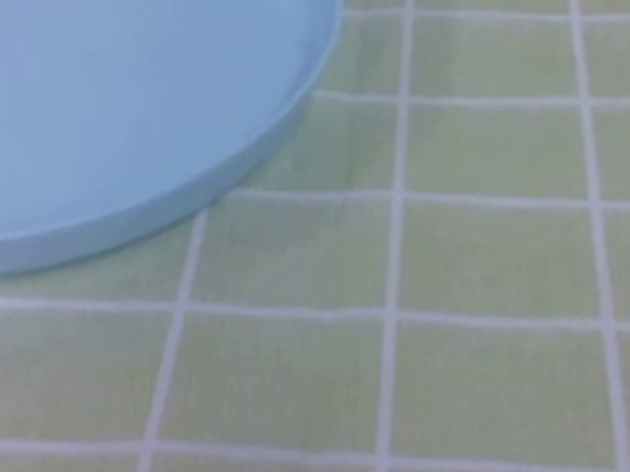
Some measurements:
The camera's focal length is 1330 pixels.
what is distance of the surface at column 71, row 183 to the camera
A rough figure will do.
Roughly 35 cm from the viewpoint.
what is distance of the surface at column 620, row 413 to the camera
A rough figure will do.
Roughly 29 cm from the viewpoint.
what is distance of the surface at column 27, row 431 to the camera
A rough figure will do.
Roughly 29 cm from the viewpoint.
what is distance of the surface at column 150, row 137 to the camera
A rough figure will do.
Roughly 36 cm from the viewpoint.
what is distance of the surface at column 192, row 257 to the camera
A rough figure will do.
Roughly 33 cm from the viewpoint.
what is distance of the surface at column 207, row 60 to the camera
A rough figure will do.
Roughly 39 cm from the viewpoint.
